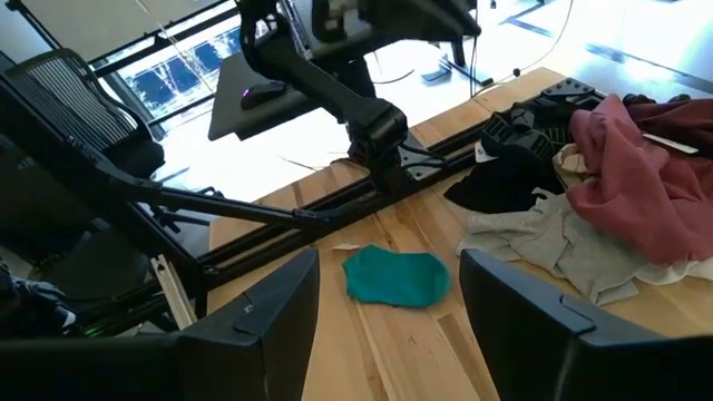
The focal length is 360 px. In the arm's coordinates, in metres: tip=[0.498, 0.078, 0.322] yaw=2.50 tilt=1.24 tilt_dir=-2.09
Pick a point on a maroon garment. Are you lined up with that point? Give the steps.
Maroon garment: pixel (644, 196)
Spot straight below the gripper: below the picture
Error right in the picture ≈ 0.206 m
Error up in the picture ≈ 0.204 m
Picture right, in the arm's axes = (cos(yaw), sin(yaw)) = (cos(2.50), sin(2.50)) = (-0.801, 0.598)
Picture up, in the arm's axes = (-sin(yaw), cos(yaw)) = (-0.598, -0.801)
Move = error right * picture right + error up * picture up = 0.206 * (-0.801, 0.598) + 0.204 * (-0.598, -0.801) = (-0.287, -0.040) m
Goal = tip + move = (0.498, 0.078) + (-0.287, -0.040) = (0.211, 0.038) m
Distance to move = sqrt((-0.287)^2 + (-0.040)^2) = 0.290 m
Lined up (within 0.02 m)? 0.290 >= 0.02, so no
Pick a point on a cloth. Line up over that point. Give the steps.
Cloth: pixel (543, 235)
Spot straight below the gripper: below the picture
Error right in the picture ≈ 0.120 m
Error up in the picture ≈ 0.240 m
Picture right, in the arm's axes = (cos(yaw), sin(yaw)) = (cos(2.50), sin(2.50)) = (-0.801, 0.598)
Picture up, in the arm's axes = (-sin(yaw), cos(yaw)) = (-0.598, -0.801)
Move = error right * picture right + error up * picture up = 0.120 * (-0.801, 0.598) + 0.240 * (-0.598, -0.801) = (-0.240, -0.120) m
Goal = tip + move = (0.498, 0.078) + (-0.240, -0.120) = (0.258, -0.042) m
Distance to move = sqrt((-0.240)^2 + (-0.120)^2) = 0.268 m
Lined up before moving (within 0.02 m)? 0.268 >= 0.02, so no
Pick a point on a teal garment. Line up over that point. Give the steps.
Teal garment: pixel (394, 279)
Spot straight below the gripper: below the picture
Error right in the picture ≈ -0.076 m
Error up in the picture ≈ 0.237 m
Picture right, in the arm's axes = (cos(yaw), sin(yaw)) = (cos(2.50), sin(2.50)) = (-0.801, 0.598)
Picture up, in the arm's axes = (-sin(yaw), cos(yaw)) = (-0.598, -0.801)
Move = error right * picture right + error up * picture up = -0.076 * (-0.801, 0.598) + 0.237 * (-0.598, -0.801) = (-0.081, -0.235) m
Goal = tip + move = (0.498, 0.078) + (-0.081, -0.235) = (0.417, -0.157) m
Distance to move = sqrt((-0.081)^2 + (-0.235)^2) = 0.249 m
Lined up before moving (within 0.02 m)? 0.249 >= 0.02, so no
